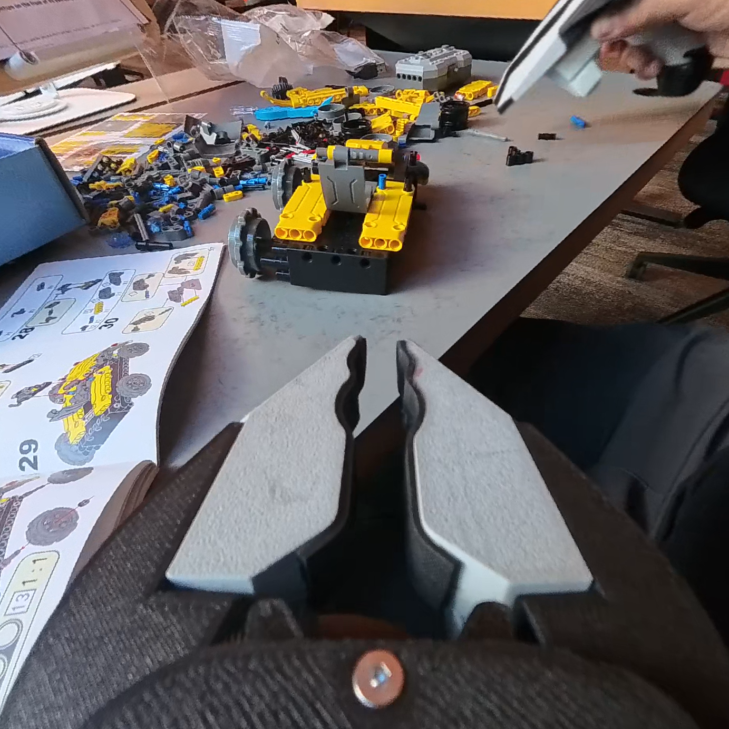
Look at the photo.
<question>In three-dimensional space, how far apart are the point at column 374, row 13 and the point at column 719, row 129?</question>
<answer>Estimated: 0.737 m.</answer>
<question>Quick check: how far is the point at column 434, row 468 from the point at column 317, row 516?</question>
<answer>~0.024 m</answer>
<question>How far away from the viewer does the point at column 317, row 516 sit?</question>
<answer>I'd say 0.073 m.</answer>
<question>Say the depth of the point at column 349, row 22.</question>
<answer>It's 0.817 m away.</answer>
